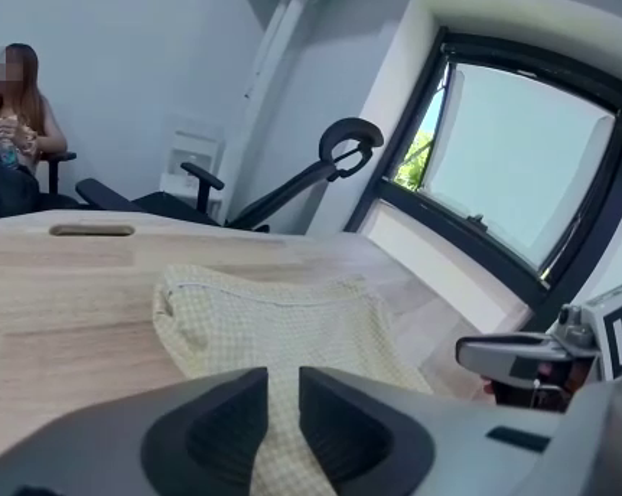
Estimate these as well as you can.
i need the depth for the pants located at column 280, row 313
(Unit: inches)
approximately 8.9 in
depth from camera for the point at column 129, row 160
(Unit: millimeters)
approximately 1116 mm
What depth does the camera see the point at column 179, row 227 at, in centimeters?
approximately 30.5 cm
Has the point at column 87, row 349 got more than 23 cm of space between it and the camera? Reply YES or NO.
NO
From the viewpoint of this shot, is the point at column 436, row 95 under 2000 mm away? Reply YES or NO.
YES
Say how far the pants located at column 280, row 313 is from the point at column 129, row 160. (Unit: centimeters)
approximately 161.6 cm
